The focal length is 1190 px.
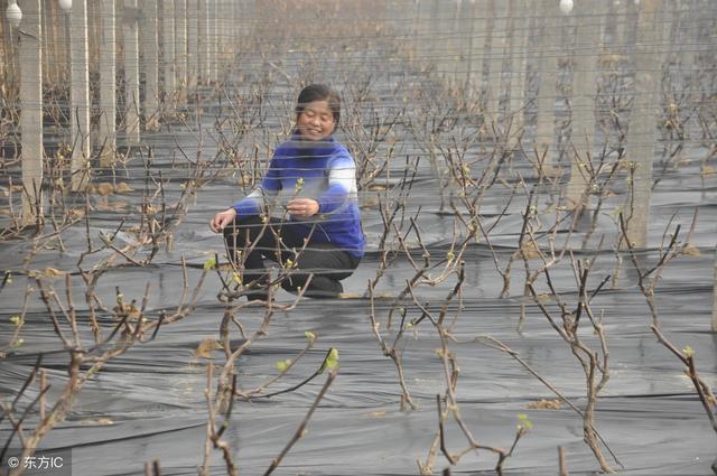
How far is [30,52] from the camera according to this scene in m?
5.67

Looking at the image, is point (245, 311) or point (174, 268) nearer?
point (245, 311)

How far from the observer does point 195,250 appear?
561 cm

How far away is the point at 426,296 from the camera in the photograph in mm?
4555

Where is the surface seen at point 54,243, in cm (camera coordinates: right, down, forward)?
(-136, 3, 535)

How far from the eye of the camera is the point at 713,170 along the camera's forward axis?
781 cm

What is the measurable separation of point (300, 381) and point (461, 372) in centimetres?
49

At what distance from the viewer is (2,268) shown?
4.96 metres

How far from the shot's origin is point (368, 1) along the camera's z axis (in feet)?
68.9

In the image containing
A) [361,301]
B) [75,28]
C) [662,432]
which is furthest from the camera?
[75,28]

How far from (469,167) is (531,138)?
4.61 feet

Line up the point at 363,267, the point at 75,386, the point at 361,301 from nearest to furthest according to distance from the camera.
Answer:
the point at 75,386, the point at 361,301, the point at 363,267

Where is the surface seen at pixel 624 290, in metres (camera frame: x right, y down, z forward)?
(1.00, 0.20, 4.49)

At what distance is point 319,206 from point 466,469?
1696mm

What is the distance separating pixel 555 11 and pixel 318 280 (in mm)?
4520

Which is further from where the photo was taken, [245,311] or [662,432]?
[245,311]

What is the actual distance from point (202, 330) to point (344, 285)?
37.5 inches

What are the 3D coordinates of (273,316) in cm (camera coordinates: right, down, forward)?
(-29, 27, 416)

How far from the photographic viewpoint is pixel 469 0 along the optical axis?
16141 mm

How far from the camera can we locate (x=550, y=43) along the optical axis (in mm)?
9094

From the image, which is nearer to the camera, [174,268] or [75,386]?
[75,386]

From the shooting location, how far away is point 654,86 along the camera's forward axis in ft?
17.4

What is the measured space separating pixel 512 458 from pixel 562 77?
11199 millimetres
